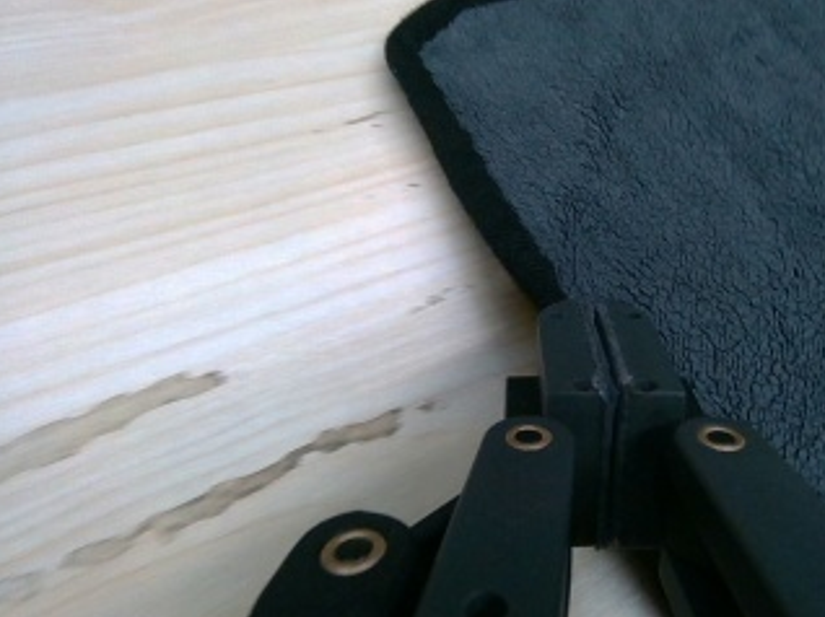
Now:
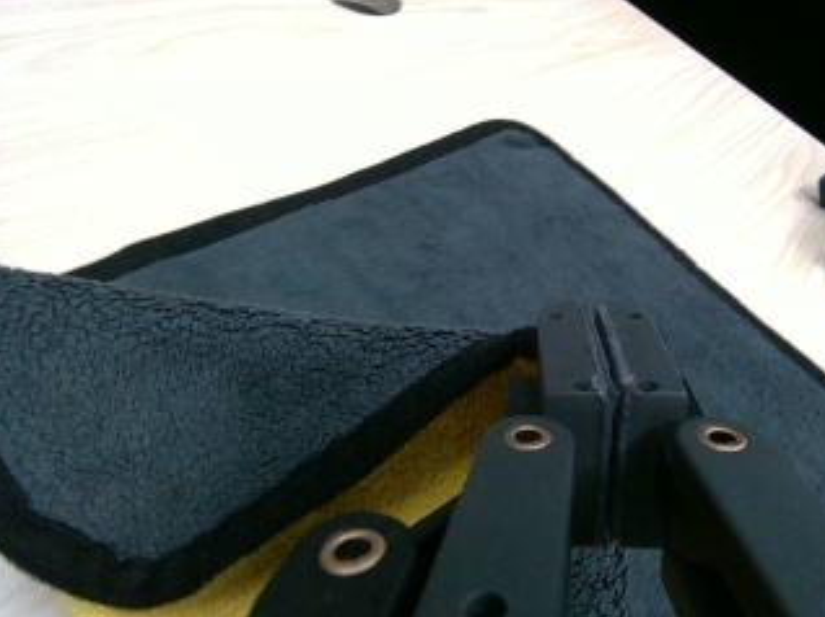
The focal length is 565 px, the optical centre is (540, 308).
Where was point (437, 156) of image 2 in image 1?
out of view
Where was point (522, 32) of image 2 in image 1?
out of view
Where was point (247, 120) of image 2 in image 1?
out of view
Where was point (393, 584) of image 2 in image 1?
on the gripper
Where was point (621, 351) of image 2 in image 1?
on the gripper
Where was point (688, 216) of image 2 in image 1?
out of view
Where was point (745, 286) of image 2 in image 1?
out of view
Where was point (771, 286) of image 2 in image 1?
out of view
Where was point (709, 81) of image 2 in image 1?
out of view
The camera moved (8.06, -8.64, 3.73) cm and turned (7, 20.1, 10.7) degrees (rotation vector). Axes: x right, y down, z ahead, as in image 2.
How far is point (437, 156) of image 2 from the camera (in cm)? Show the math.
Match in image 1: out of view, so can't triangulate
Estimated depth ≈ 27.2 cm
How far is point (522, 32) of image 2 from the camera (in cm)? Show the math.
Match in image 1: out of view, so can't triangulate
Estimated depth ≈ 38.7 cm
